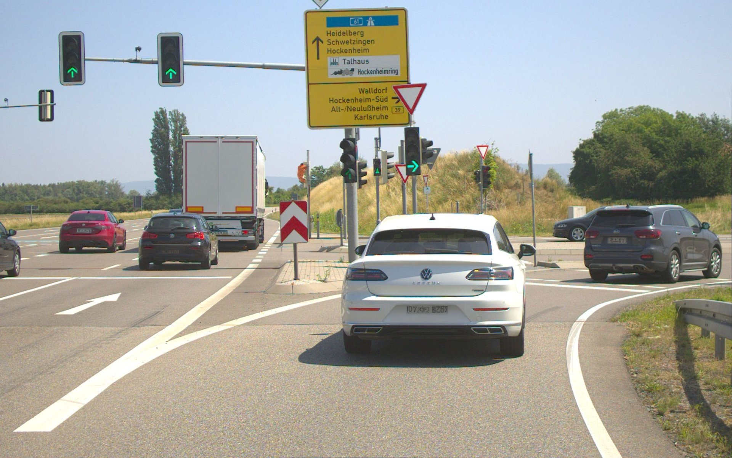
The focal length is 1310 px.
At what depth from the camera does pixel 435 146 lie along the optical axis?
102 ft

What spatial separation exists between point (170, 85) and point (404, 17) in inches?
244

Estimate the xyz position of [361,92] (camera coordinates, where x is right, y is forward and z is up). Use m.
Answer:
(-0.06, 33.35, 3.34)

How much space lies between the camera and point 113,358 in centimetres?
1305

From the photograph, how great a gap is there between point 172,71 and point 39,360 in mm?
20942

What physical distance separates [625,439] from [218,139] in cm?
3662

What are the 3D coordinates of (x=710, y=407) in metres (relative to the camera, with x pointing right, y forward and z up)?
(2.72, 10.23, -1.43)

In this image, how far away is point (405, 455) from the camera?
804 centimetres

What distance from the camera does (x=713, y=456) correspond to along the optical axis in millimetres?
8253

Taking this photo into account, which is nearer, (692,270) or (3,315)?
(3,315)

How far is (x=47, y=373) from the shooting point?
472 inches

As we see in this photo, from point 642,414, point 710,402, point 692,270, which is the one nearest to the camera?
point 642,414

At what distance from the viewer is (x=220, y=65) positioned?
3347cm

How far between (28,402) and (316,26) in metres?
24.0

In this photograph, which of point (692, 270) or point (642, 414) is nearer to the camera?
point (642, 414)

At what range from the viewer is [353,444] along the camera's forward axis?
8.38 m

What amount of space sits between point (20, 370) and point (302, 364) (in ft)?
8.69

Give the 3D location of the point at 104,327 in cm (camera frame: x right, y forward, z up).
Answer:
(-333, 1677, -131)

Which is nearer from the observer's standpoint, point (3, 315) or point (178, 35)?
point (3, 315)

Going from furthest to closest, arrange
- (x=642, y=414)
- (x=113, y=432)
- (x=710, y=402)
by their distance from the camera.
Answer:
(x=710, y=402) → (x=642, y=414) → (x=113, y=432)

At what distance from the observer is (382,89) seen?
3332 cm

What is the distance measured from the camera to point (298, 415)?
9.58 m

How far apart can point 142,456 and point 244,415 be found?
1701 millimetres
